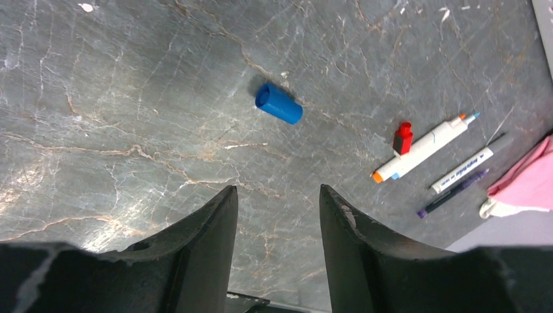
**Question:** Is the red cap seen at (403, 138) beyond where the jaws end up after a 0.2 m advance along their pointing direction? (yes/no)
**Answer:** no

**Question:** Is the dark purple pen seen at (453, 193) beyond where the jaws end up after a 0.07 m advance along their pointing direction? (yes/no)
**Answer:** yes

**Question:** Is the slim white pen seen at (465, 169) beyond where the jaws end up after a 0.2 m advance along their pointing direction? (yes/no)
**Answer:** no

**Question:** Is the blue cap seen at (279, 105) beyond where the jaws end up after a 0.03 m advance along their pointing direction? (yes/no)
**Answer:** yes

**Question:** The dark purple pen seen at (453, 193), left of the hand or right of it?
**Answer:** right

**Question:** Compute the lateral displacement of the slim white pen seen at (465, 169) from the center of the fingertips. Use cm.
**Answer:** 24.4 right

